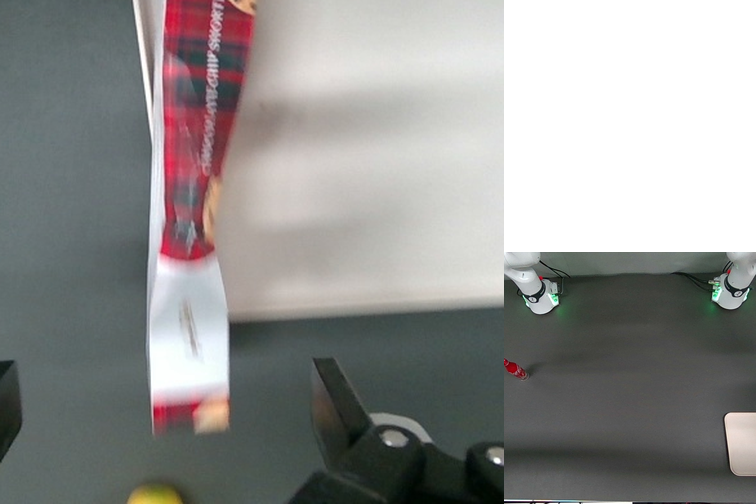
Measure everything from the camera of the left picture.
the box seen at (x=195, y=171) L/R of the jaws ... right
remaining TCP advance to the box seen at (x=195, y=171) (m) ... 0.068
